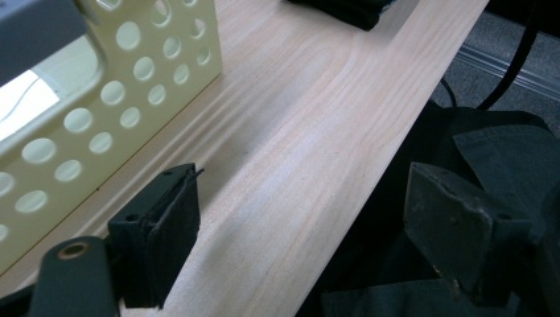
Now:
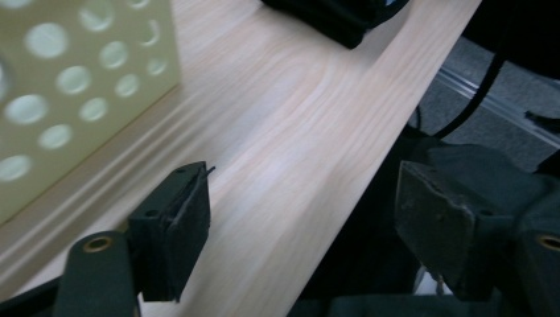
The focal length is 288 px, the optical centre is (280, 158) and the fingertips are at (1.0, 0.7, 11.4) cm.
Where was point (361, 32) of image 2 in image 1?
[377, 12]
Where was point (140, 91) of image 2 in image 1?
[191, 79]
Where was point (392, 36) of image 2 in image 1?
[409, 12]
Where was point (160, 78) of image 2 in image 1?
[206, 68]
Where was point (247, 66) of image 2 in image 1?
[279, 54]
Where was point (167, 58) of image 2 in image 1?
[210, 50]
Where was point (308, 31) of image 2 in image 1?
[330, 19]
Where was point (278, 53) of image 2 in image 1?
[305, 40]
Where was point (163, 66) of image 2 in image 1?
[208, 57]
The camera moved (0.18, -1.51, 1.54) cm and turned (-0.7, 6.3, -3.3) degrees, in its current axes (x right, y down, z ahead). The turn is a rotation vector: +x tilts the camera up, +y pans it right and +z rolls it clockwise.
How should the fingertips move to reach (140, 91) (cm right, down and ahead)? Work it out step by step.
Same point in image 1: (191, 79)
Lens distortion: small
Without the rotation = (191, 79) rotated by (0.7, -6.3, 3.3) degrees = (160, 66)
Disparity in y = 66 - 91 = -25 px
Pixels from centre = 66 - 158 = -92 px
Depth = (focal length * move down - pixels from centre * move ahead) / disparity = (288 * (-1.51) - (-92) * 1.54) / (-25) = (-434.88 - (-141.68)) / (-25) = -293.2 / (-25) = 11.7 cm
Right of the camera = (x - centre x) * depth / focal length = (140 - 280) * 11.7 / 288 = -5.7 cm
Down from the camera = (y - centre y) * depth / focal length = (91 - 158) * 11.7 / 288 = -2.7 cm
From the fingertips = (right, down, depth) - fingertips = (-5.7, -2.7, 11.7) - (1.0, 0.7, 11.4) = (-6.7, -3.4, 0.3) cm
Between the fingers? no
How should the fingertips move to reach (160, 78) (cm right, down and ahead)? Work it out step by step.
Same point in image 1: (206, 68)
Lens distortion: small
Without the rotation = (206, 68) rotated by (0.7, -6.3, 3.3) degrees = (176, 56)
Disparity in y = 56 - 78 = -22 px
Pixels from centre = 56 - 158 = -102 px
Depth = (focal length * move down - pixels from centre * move ahead) / disparity = (288 * (-1.51) - (-102) * 1.54) / (-22) = (-434.88 - (-157.08)) / (-22) = -277.8 / (-22) = 12.6 cm
Right of the camera = (x - centre x) * depth / focal length = (160 - 280) * 12.6 / 288 = -5.2 cm
Down from the camera = (y - centre y) * depth / focal length = (78 - 158) * 12.6 / 288 = -3.5 cm
From the fingertips = (right, down, depth) - fingertips = (-5.2, -3.5, 12.6) - (1.0, 0.7, 11.4) = (-6.2, -4.2, 1.2) cm
Between the fingers? no
